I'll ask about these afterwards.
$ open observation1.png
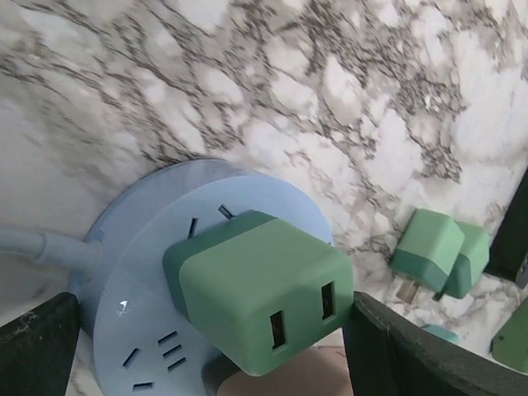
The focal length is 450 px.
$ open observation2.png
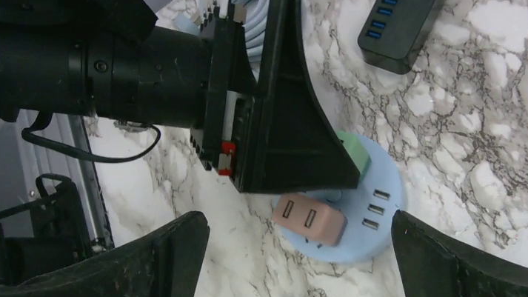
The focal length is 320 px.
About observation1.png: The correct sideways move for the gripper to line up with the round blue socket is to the left.
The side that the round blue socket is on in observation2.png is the right.
